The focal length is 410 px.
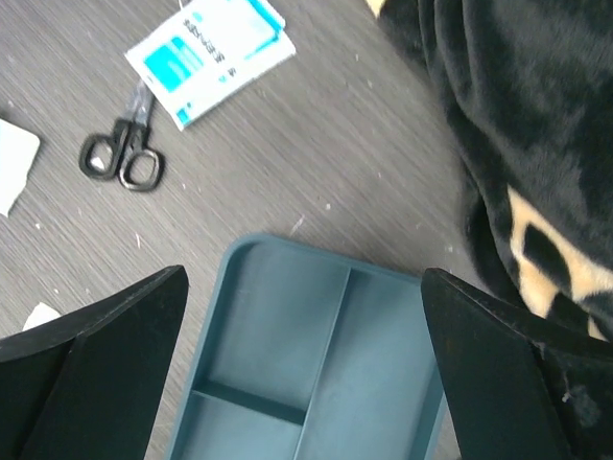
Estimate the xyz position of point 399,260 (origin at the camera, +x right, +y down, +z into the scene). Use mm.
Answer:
(63, 21, 278)

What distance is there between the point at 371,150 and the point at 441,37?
8.3 centimetres

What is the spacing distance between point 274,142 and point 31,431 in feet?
0.79

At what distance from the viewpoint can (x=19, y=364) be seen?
0.07 metres

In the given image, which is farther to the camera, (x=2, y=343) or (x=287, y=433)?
(x=287, y=433)

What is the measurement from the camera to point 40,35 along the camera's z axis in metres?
0.30

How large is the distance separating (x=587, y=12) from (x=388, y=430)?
0.25 m

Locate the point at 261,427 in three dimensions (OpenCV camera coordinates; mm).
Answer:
(-30, 134, 278)

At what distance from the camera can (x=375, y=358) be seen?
0.28 m

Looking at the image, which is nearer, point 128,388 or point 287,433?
point 128,388

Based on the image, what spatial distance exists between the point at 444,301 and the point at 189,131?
0.749 ft

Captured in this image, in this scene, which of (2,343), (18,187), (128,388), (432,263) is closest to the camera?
(2,343)

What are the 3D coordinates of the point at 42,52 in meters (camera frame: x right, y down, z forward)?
(-0.198, -0.133, 0.304)

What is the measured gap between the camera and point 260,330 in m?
0.28

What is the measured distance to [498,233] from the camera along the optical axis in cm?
25.0

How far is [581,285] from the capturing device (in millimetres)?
224

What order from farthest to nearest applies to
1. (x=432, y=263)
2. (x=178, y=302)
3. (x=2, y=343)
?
(x=432, y=263) > (x=178, y=302) > (x=2, y=343)

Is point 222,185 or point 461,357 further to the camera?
point 222,185

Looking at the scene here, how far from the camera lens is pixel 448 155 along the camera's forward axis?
279 mm

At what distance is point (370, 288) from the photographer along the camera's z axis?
0.913 ft

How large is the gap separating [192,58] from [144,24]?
5.3cm

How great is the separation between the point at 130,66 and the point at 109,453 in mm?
280

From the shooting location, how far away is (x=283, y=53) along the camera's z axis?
0.950ft
